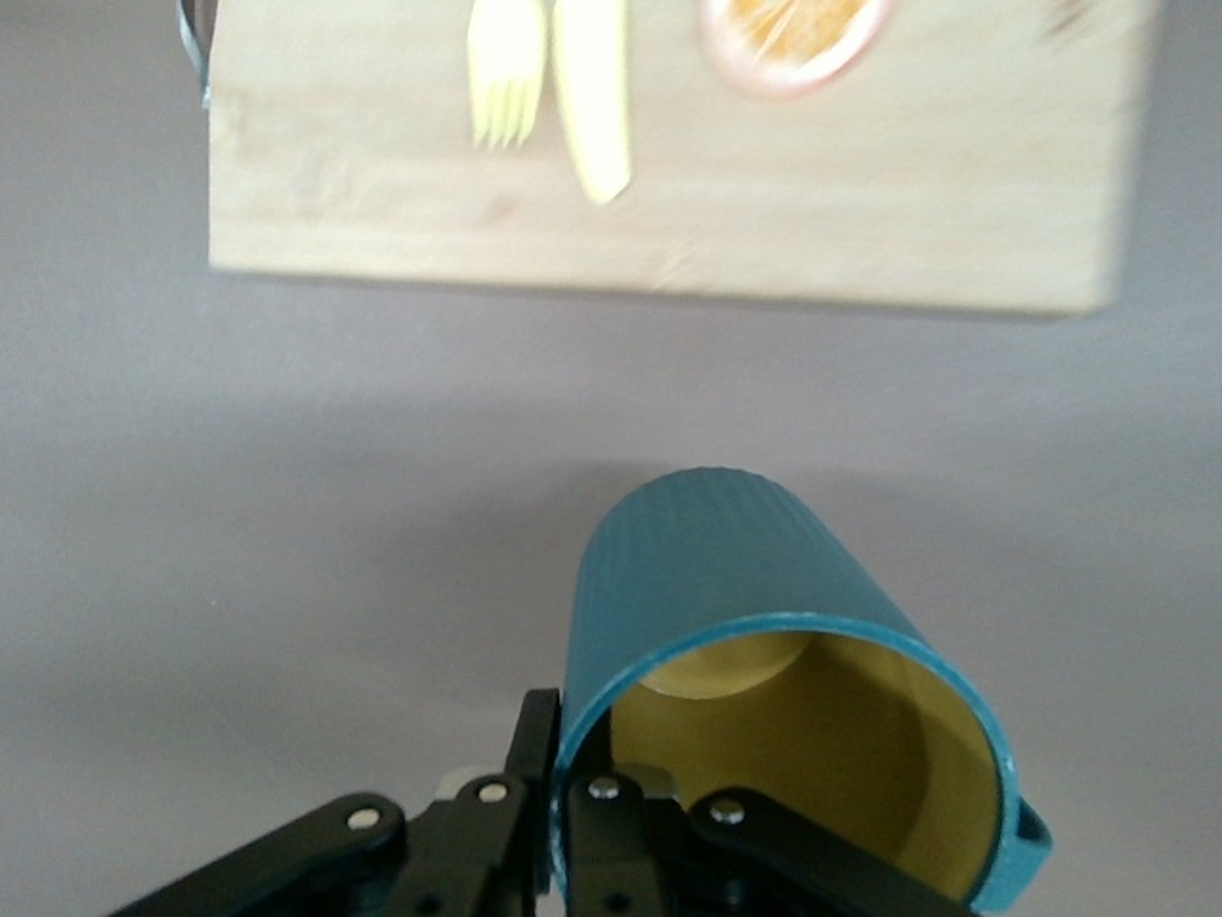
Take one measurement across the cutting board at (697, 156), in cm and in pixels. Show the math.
Actual span ≈ 32.5 cm
Edge pixels: (210, 156), (1131, 156)
Span in pixels = 1131 − 210 = 921 px
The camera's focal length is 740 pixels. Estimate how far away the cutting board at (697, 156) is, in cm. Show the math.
Depth = focal length × actual span ÷ span in pixels = 740 × 32.5 ÷ 921 = 26.1 cm
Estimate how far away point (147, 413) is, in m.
0.312
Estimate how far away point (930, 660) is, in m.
0.123
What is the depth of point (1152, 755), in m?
0.281
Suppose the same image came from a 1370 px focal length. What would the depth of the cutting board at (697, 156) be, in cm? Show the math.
Depth = focal length × actual span ÷ span in pixels = 1370 × 32.5 ÷ 921 = 48.3 cm
